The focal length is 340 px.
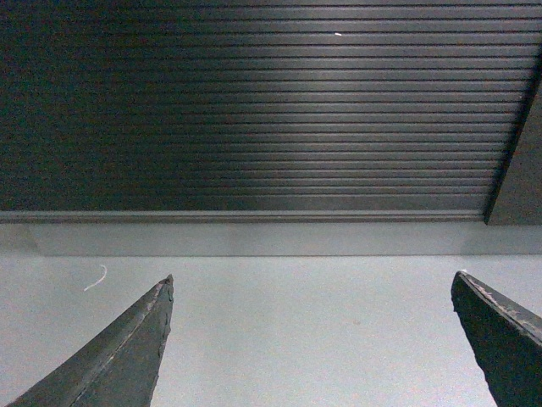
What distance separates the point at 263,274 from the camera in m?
0.97

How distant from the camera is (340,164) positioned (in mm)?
831

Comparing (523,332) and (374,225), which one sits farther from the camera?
(374,225)

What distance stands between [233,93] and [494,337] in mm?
744

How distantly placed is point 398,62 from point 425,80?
0.256 feet

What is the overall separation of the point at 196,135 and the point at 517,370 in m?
0.78

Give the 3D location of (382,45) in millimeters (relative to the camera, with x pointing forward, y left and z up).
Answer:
(690, -213, 335)

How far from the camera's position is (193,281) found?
0.95m

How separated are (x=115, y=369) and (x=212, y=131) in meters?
0.75

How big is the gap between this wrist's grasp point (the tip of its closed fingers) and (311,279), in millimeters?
865

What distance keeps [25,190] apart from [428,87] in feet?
3.24

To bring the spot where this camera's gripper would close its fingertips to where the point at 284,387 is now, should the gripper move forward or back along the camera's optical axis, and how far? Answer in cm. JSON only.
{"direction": "forward", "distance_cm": 57.2}

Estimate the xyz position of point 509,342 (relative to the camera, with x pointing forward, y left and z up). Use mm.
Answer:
(77, -53, -30)

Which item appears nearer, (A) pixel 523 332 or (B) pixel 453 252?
(A) pixel 523 332

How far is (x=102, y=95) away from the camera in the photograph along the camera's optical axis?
0.75 m

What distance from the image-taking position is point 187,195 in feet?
2.81

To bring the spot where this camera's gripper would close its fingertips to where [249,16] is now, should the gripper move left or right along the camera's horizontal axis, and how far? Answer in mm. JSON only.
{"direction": "left", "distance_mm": 65}

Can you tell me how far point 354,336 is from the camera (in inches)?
30.53

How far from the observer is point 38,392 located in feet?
0.21

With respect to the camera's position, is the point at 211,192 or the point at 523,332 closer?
the point at 523,332

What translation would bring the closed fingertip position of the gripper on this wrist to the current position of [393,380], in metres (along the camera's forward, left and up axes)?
(0.583, -0.224, -0.322)

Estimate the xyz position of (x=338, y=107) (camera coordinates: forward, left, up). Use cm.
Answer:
(75.9, -13.5, 22.9)

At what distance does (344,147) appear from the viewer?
808 millimetres

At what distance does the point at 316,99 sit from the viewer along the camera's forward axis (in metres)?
0.75

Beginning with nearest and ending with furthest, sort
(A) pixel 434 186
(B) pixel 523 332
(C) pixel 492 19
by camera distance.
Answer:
(B) pixel 523 332
(C) pixel 492 19
(A) pixel 434 186

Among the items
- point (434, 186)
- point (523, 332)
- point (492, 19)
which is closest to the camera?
point (523, 332)

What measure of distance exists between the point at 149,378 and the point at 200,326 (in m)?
0.77
